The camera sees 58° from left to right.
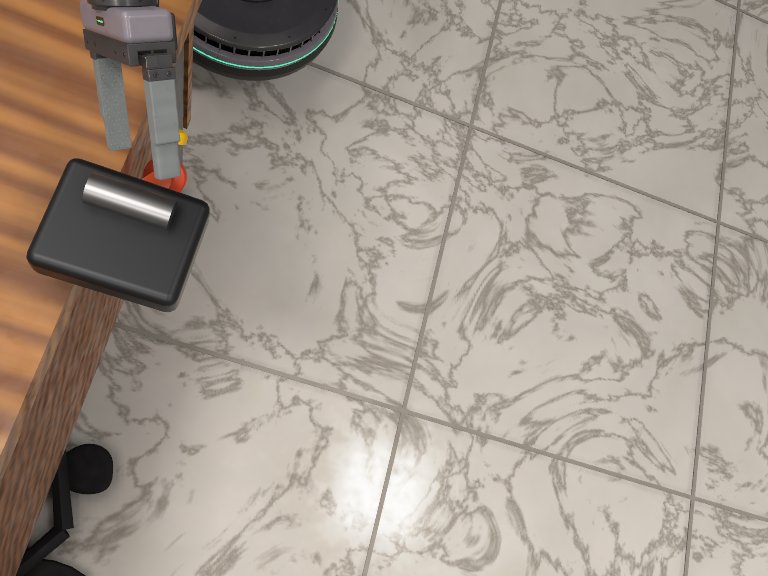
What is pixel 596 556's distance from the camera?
1.682m

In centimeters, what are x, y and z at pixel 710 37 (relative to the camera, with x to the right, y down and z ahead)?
(105.1, -80.7, 225.0)

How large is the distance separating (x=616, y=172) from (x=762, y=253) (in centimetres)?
51.4

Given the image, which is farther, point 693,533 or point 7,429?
point 693,533

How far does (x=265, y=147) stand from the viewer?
5.668 feet

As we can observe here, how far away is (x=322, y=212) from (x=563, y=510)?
93.2cm

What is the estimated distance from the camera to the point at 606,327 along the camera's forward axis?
1858mm

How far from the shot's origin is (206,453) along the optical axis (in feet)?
4.930

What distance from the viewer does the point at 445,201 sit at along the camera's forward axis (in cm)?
182.6

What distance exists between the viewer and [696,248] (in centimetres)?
201.0

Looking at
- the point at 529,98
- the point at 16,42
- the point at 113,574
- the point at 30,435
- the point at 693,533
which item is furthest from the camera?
the point at 529,98

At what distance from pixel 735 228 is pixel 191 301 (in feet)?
5.132

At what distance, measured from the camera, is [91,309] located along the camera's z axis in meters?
1.193

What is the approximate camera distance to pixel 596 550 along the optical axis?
1.686 m

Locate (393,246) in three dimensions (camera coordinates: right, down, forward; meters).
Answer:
(0.024, -0.104, 1.751)

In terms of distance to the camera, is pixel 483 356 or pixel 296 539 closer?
pixel 296 539

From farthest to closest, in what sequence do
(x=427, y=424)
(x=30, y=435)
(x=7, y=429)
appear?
(x=427, y=424), (x=30, y=435), (x=7, y=429)

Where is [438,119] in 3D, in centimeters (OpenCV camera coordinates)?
(14.7, -45.5, 188.7)

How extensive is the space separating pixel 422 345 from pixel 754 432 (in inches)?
38.06

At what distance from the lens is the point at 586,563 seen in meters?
1.670

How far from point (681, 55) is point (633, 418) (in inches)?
46.13

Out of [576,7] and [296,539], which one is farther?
[576,7]

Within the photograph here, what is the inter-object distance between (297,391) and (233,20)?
82.2cm
